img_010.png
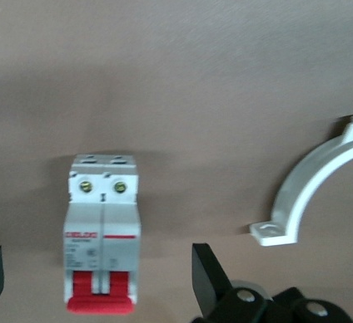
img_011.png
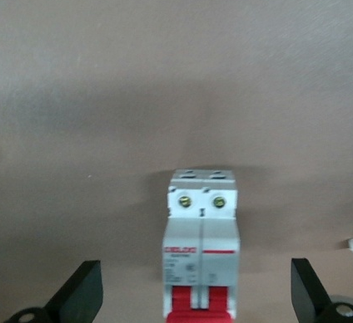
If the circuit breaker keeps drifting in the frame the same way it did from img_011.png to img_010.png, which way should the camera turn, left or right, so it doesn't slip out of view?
Left
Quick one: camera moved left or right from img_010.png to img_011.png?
Left
